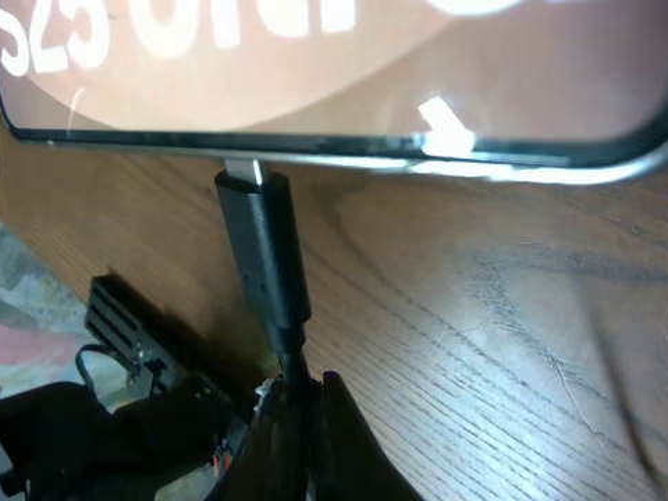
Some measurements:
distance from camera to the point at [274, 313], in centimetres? 8.6
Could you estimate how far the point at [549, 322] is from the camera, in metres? 0.231
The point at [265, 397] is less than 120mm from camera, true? yes
